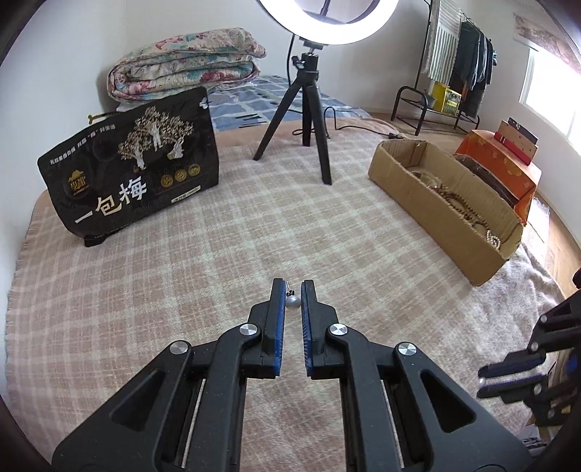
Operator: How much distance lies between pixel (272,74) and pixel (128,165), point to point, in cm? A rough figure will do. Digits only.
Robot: 151
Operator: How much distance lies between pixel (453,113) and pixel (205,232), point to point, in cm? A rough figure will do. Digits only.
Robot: 259
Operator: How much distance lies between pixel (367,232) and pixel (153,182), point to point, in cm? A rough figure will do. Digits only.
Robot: 28
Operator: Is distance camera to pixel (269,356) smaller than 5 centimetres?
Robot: Nope.
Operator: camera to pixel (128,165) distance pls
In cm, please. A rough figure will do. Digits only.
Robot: 21
